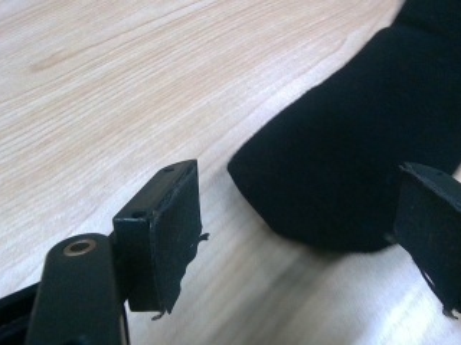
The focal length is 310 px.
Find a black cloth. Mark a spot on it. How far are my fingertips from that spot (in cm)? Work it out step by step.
Where the fingertips would meet: pixel (296, 193), depth ≈ 11.4 cm
Black cloth: pixel (405, 107), depth ≈ 16.4 cm
Forward = object depth − fingertip depth = 16.4 − 11.4 = 5.0 cm
Right of the fingertips ≈ 6.2 cm
Down from the fingertips ≈ -4.2 cm
Distance = √(forward² + right² + down²) = √(5.0² + 6.2² + (-4.2)²) = 9.0 cm
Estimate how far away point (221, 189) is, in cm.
14.4
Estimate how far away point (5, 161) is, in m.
0.145
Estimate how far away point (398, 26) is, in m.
0.192
